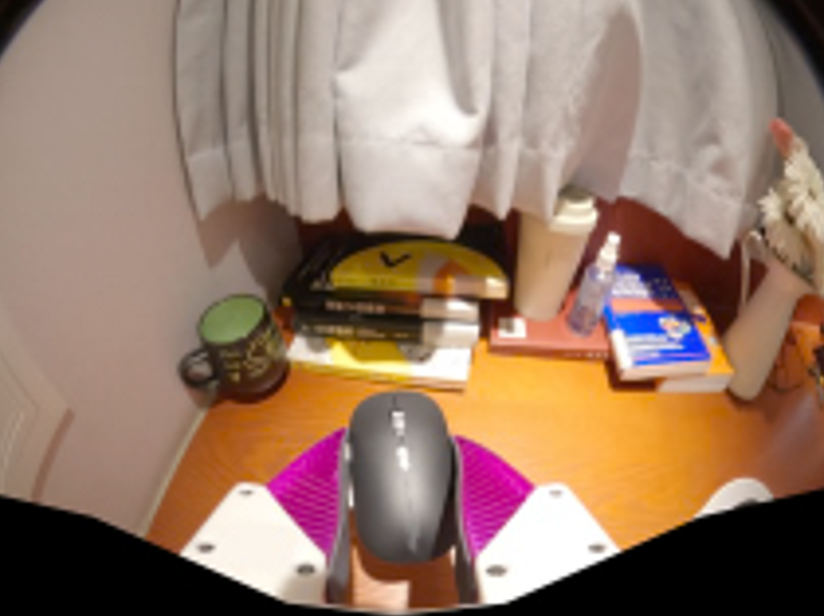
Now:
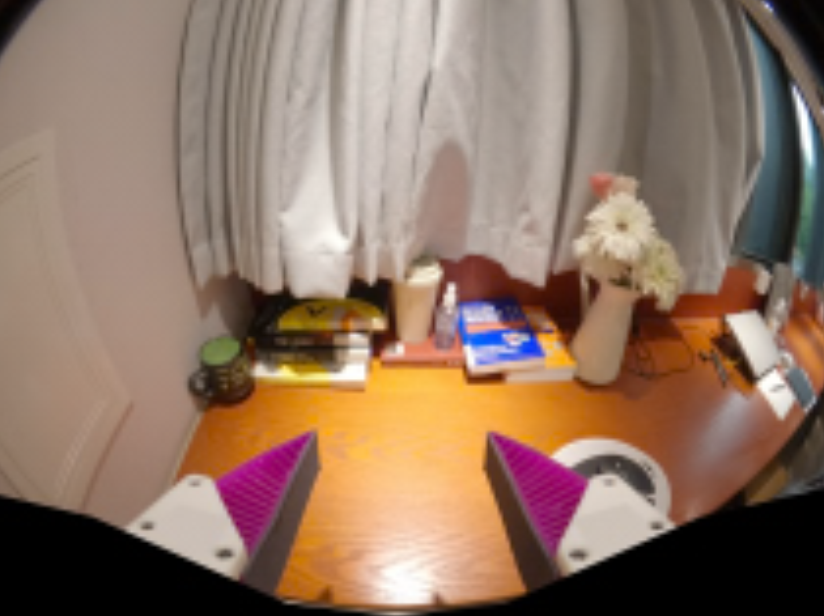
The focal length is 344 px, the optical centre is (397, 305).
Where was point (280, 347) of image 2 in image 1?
[333, 314]
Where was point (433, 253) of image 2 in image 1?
[582, 183]
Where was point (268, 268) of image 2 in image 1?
[311, 172]
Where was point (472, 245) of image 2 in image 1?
[625, 183]
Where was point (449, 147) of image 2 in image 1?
[623, 17]
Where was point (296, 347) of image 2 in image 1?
[359, 315]
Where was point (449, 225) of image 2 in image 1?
[610, 143]
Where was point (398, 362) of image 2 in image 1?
[515, 350]
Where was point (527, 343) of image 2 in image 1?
[689, 335]
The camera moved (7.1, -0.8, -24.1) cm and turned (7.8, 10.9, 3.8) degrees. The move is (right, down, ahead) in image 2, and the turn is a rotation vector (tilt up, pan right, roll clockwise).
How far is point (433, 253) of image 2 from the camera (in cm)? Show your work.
Match in image 1: (582, 183)
Lens distortion: too large to triangulate
Depth by eye: about 63.3 cm
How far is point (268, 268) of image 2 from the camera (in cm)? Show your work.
Match in image 1: (311, 172)
Lens distortion: too large to triangulate
Depth by eye: about 48.2 cm
